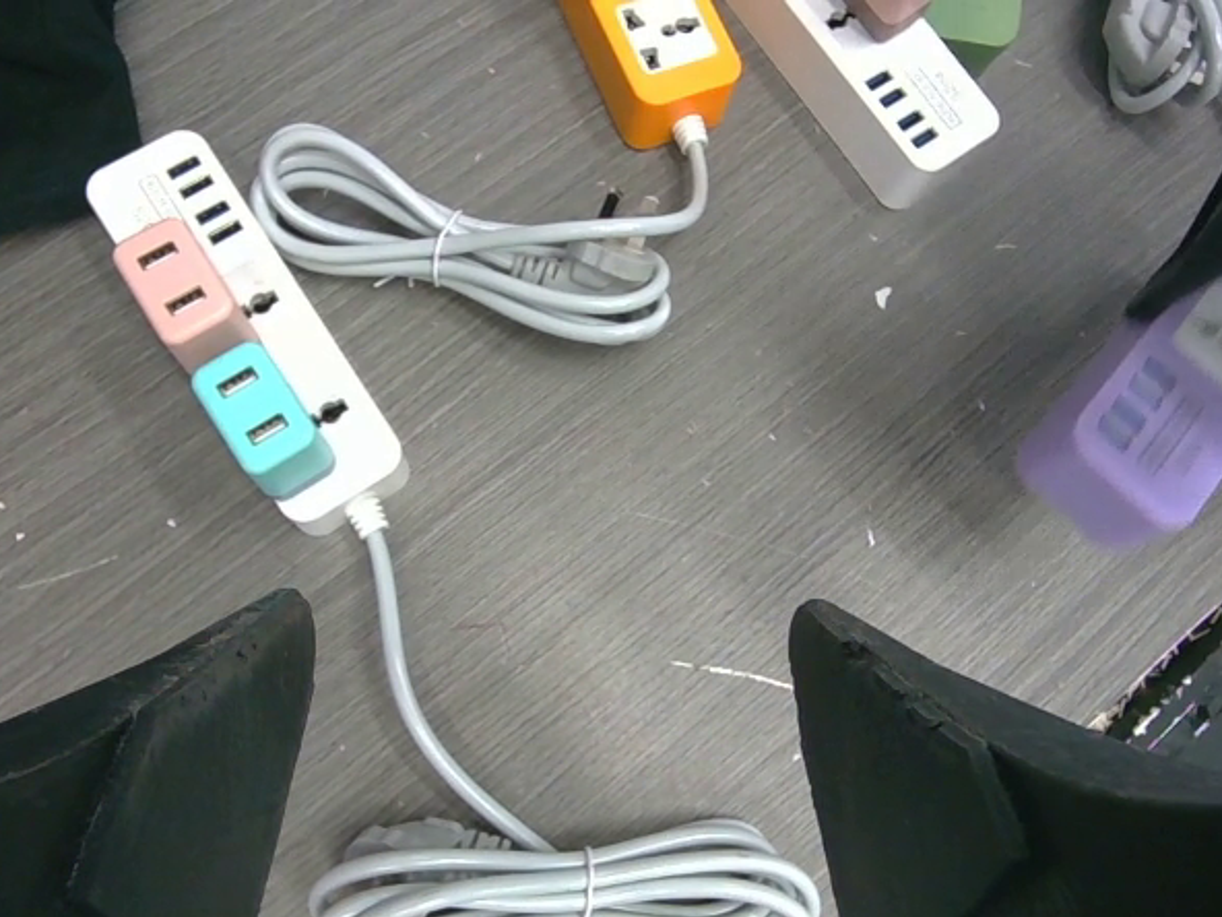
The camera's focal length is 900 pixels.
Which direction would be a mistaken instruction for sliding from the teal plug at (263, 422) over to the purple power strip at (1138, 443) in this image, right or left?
Left
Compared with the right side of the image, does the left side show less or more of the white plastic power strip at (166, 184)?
More
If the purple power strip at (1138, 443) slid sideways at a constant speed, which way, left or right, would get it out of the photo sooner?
Right
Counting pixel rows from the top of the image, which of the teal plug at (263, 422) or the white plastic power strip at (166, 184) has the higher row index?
The teal plug
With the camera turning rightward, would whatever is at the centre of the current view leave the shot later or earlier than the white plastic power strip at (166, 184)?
Later
